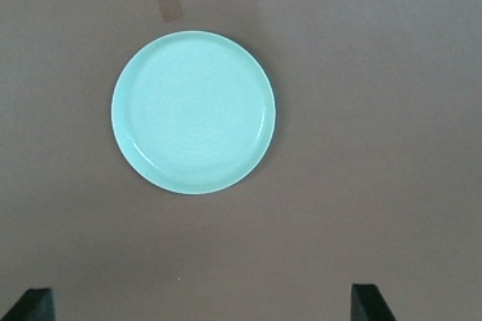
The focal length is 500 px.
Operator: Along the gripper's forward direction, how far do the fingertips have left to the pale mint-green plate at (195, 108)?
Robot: approx. 42.0 cm
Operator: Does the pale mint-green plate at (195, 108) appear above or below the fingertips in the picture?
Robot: above
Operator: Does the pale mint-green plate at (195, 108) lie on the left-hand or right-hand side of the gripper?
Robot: left
